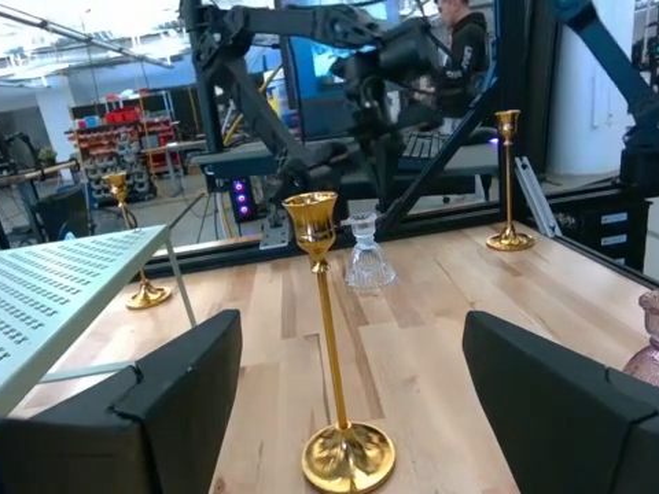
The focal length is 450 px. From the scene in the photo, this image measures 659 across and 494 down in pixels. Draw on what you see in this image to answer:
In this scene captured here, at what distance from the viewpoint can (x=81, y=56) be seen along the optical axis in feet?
11.36

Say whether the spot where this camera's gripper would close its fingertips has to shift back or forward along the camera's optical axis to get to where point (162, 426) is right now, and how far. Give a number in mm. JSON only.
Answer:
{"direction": "back", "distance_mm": 47}

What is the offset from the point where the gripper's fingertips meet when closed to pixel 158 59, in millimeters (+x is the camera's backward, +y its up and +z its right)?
(-3464, 1548, -1401)

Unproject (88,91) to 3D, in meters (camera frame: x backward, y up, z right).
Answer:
(-3.541, 1.269, -1.962)

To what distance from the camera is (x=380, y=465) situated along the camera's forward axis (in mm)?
281

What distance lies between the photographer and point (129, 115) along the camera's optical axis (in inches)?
141.57

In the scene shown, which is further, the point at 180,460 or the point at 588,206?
the point at 588,206

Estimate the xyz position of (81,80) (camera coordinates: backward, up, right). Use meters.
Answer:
(-3.511, 1.348, -2.003)

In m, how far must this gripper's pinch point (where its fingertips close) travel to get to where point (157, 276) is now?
0.60

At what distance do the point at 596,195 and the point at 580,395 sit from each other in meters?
0.70

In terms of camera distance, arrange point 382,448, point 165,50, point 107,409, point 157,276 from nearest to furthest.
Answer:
point 107,409, point 382,448, point 157,276, point 165,50

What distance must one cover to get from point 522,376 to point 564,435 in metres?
0.01

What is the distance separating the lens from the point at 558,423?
0.240 feet

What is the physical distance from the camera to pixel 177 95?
11.975 ft

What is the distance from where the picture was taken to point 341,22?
0.55 metres

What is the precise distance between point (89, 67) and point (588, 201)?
153.62 inches

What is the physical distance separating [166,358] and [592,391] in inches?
2.69

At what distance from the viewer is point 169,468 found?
0.07 metres

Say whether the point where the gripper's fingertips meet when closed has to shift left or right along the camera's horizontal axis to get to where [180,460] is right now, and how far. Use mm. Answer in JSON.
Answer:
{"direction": "left", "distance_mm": 30}

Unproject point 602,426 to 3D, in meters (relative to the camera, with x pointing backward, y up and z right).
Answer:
(-0.064, -0.026, 0.039)

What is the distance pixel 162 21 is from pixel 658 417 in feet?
13.43

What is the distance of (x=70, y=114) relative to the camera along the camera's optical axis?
3.54 metres

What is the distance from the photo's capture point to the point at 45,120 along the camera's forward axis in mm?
3512

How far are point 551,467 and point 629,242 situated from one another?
0.75m

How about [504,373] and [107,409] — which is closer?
[107,409]

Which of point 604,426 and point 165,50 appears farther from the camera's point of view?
point 165,50

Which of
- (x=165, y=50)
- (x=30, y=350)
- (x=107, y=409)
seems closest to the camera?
(x=107, y=409)
